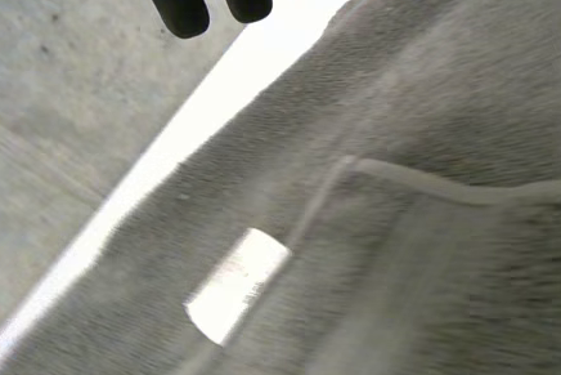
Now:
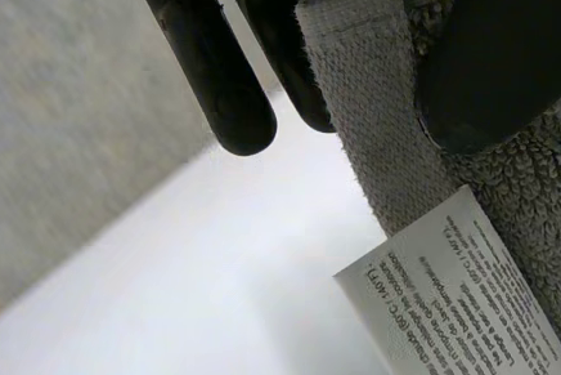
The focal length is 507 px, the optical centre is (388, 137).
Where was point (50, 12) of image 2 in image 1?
out of view
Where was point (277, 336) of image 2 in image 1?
out of view
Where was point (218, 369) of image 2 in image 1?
out of view
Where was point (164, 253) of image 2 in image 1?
out of view
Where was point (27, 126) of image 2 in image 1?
out of view
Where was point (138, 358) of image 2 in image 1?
out of view
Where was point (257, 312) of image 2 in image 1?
out of view
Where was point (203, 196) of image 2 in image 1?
out of view
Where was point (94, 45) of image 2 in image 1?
out of view
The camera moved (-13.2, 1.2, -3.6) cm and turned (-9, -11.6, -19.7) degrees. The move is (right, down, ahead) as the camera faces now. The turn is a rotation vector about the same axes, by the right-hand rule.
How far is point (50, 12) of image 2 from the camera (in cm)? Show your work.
Same point in image 1: out of view, so can't triangulate
Estimated depth: about 49.6 cm
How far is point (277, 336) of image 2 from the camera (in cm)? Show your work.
Same point in image 1: out of view, so can't triangulate
Estimated depth: about 29.8 cm
